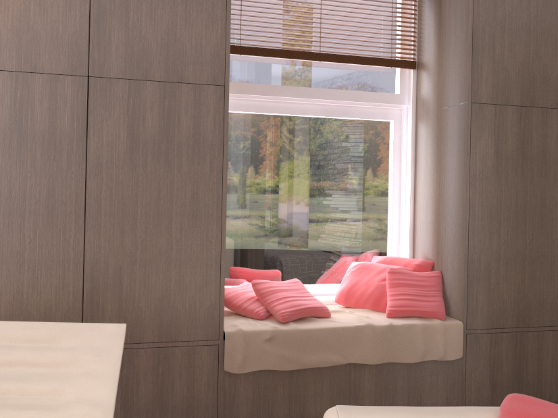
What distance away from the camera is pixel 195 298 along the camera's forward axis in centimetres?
307

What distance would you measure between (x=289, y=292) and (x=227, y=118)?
1.11 meters

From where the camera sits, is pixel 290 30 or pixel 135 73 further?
pixel 290 30

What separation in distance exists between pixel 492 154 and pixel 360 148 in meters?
0.89

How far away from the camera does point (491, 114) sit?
353 cm

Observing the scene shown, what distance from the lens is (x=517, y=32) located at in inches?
140

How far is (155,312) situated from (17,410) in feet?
3.41

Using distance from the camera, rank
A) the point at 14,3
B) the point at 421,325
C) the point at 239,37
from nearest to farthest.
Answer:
the point at 14,3, the point at 421,325, the point at 239,37

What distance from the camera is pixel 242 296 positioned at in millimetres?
3543

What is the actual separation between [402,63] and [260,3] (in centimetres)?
102

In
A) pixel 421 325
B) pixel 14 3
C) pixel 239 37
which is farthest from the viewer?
pixel 239 37

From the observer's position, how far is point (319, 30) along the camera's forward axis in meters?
3.91

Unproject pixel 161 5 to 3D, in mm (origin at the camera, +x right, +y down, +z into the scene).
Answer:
(-595, -1029, 2979)

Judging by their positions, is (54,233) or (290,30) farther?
(290,30)

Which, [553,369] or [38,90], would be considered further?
[553,369]

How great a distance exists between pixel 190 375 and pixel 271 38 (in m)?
2.13

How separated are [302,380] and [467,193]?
1.42 metres

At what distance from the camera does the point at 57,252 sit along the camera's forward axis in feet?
9.44

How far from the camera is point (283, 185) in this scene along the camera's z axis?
12.9 feet

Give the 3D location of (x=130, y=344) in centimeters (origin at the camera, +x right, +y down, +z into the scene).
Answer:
(-74, 67, 299)

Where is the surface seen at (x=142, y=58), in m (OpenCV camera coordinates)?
(-0.68, -0.75, 2.96)

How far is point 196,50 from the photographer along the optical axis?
3035 mm

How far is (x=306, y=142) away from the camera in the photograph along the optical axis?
3.97 m
